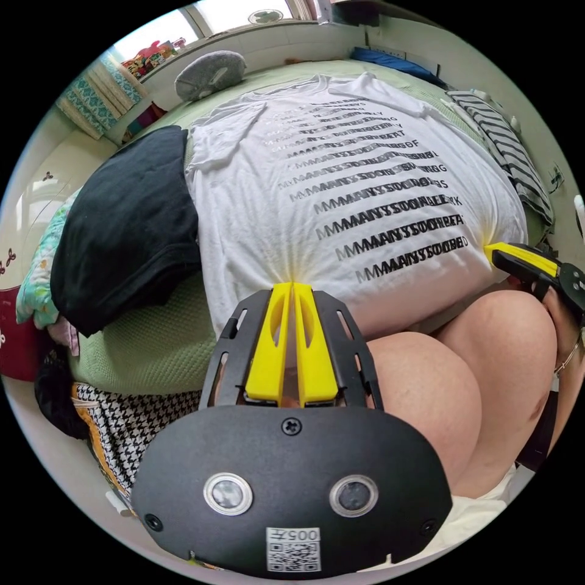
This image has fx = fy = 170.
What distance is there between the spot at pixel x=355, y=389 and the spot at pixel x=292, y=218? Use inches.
Around 6.0 in
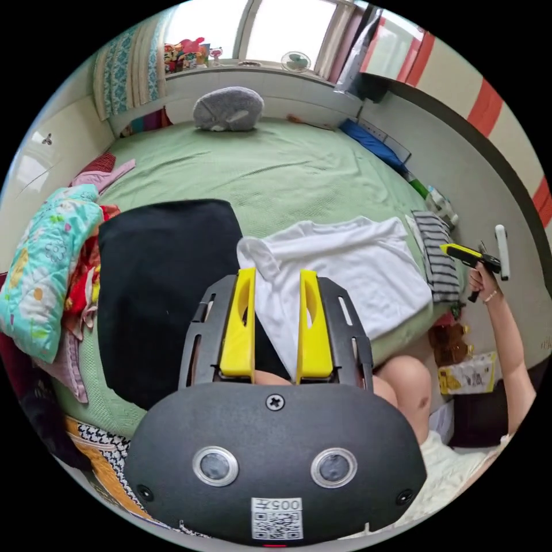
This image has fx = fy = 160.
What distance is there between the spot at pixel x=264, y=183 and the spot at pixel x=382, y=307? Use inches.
Around 19.3 in
